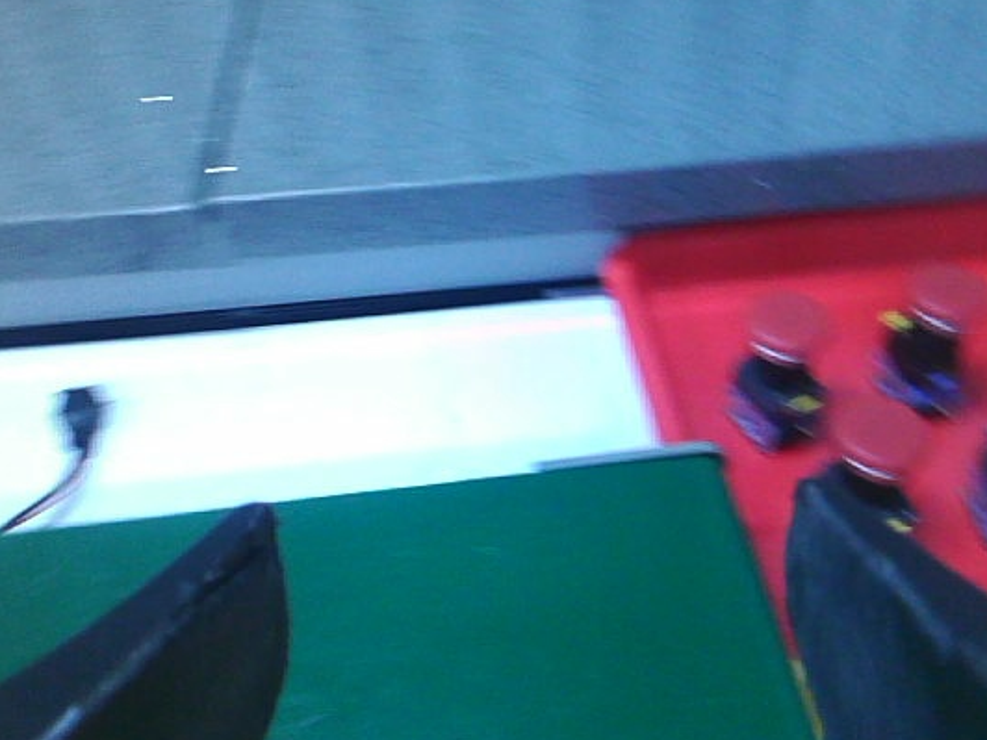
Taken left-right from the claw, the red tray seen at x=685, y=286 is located eighty-eight millimetres right.
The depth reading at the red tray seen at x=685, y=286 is five hundred thirty-three millimetres.
